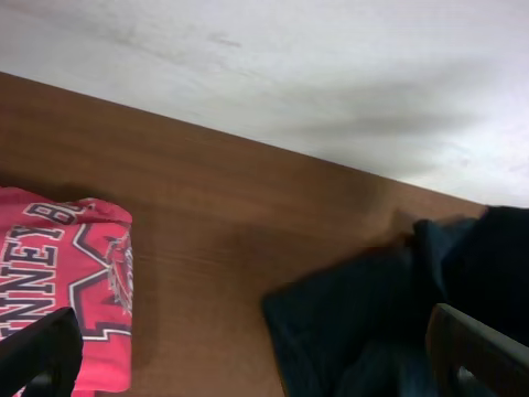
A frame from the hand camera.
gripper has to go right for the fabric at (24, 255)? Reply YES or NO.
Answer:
NO
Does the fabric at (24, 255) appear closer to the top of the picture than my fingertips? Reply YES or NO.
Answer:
YES
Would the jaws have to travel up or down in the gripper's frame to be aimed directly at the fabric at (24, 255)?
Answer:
down
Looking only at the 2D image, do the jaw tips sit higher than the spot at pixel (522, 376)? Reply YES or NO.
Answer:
YES
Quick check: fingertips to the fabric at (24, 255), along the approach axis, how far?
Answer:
0.206 m
